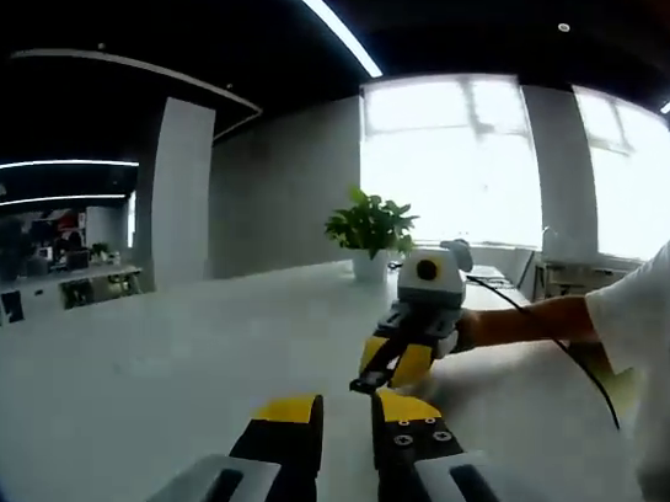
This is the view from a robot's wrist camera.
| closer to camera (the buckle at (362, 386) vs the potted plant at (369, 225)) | The buckle. |
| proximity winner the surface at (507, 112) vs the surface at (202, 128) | The surface at (507, 112). |
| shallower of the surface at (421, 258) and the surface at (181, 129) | The surface at (421, 258). |
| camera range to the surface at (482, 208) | 2.1 m. |
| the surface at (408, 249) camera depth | 1.0 m. |
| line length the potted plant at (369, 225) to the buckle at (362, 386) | 0.8 m. |
